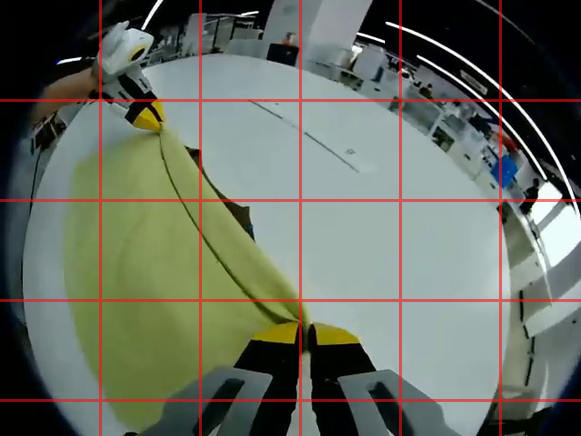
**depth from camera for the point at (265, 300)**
From where the picture was taken, the point at (265, 300) is about 12 centimeters away.

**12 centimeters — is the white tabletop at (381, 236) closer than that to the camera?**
no

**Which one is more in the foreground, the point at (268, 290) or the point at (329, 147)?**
Looking at the point at (268, 290) and the point at (329, 147), what sits nearer the lens is the point at (268, 290).

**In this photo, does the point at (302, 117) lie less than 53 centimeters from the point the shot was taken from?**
yes

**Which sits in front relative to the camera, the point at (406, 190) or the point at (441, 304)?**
Of the point at (441, 304) and the point at (406, 190), the one nearer the lens is the point at (441, 304).

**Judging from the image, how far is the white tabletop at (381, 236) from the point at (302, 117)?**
Taking depth into account, the white tabletop at (381, 236) and the point at (302, 117) are 27 centimeters apart.

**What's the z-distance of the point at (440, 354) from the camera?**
The point at (440, 354) appears at a camera distance of 13 centimeters.

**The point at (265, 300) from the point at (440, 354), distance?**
The point at (440, 354) lies at a distance from the point at (265, 300) of about 19 centimeters.

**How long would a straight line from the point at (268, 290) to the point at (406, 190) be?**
The direct distance between the point at (268, 290) and the point at (406, 190) works out to 27 centimeters.

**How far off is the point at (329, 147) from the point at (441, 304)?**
Taking depth into account, the point at (441, 304) and the point at (329, 147) are 27 centimeters apart.

